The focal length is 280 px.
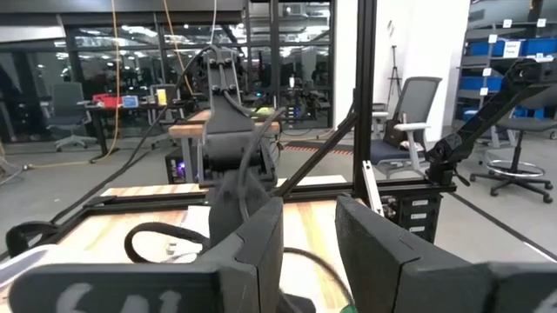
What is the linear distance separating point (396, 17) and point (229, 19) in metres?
2.929

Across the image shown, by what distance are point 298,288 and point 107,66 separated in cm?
537.0

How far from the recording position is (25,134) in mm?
4755

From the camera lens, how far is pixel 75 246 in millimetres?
610

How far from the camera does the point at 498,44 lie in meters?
4.382

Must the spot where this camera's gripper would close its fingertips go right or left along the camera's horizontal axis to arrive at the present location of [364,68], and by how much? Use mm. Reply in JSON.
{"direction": "right", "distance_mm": 198}

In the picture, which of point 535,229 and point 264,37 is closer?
point 535,229

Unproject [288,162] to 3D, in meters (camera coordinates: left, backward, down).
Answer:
(-0.090, -3.635, 0.024)

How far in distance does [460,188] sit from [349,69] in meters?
2.859

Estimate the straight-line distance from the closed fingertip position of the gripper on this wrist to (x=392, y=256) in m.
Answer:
0.050

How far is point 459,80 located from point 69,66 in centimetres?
671.7

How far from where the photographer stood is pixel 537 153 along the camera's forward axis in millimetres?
3777

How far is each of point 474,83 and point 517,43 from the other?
0.763 metres

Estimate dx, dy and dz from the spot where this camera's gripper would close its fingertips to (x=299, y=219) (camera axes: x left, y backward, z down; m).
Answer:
(-0.036, -0.595, 0.129)

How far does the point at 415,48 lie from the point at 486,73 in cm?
118.0

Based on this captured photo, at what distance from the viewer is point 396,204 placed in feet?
2.729

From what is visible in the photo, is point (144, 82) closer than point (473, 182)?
No

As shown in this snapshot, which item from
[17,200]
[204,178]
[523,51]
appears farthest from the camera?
[523,51]

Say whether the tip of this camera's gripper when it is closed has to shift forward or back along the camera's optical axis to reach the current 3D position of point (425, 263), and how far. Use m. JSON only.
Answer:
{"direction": "back", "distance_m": 0.052}

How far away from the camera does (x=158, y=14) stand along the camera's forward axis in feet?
14.767

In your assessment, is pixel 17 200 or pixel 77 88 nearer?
pixel 17 200

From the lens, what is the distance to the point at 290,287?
18.84 inches

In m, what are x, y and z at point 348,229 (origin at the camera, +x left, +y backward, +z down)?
(-0.021, -0.088, 0.021)

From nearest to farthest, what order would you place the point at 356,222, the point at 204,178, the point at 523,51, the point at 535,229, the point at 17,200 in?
the point at 356,222, the point at 204,178, the point at 535,229, the point at 17,200, the point at 523,51

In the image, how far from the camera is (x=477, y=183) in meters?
3.189

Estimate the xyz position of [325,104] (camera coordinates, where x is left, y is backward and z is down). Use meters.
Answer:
(-0.325, -2.101, -0.414)

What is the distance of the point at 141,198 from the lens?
0.815m
